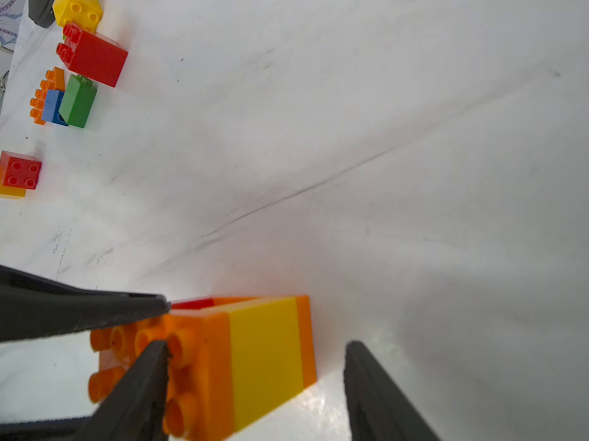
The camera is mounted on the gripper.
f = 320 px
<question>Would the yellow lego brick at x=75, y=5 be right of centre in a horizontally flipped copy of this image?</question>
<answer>yes</answer>
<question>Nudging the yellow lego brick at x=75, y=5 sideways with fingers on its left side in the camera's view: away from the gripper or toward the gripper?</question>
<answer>toward the gripper</answer>
